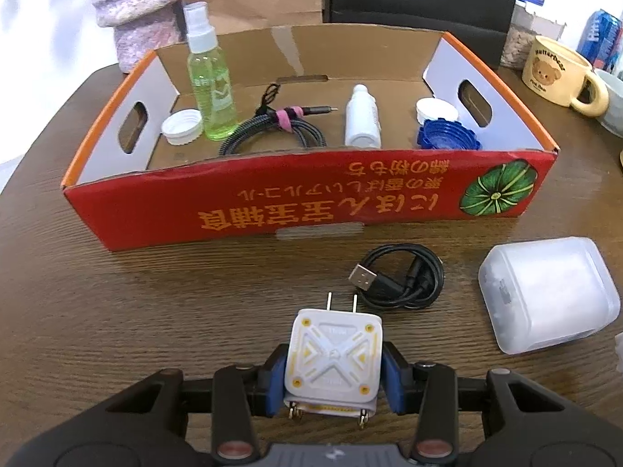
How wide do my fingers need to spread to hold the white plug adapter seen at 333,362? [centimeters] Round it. 4
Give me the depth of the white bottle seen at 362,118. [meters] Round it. 0.26
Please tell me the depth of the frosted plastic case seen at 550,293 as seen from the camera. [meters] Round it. 0.17
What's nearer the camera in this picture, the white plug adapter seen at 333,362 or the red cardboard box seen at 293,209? white plug adapter
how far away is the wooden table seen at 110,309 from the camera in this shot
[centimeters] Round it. 19
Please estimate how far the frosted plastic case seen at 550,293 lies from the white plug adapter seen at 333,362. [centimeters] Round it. 13
